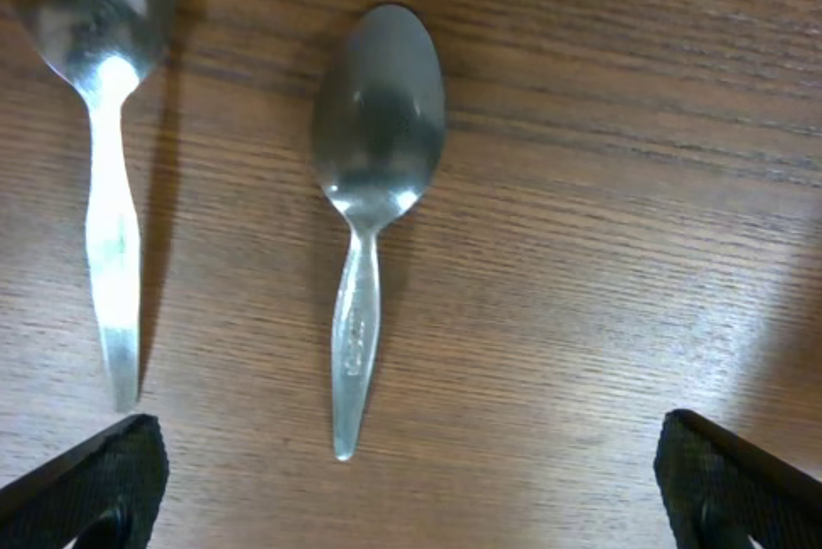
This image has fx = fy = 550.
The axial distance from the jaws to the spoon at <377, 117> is 1.7 in.
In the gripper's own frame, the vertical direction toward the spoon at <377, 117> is up.
